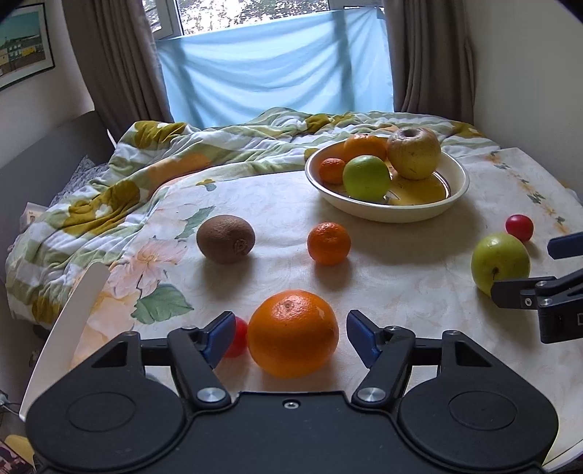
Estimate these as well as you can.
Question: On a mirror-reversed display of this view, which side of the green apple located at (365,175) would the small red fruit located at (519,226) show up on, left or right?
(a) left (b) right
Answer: (a) left

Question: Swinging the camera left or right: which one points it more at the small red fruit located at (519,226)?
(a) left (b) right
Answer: (b) right

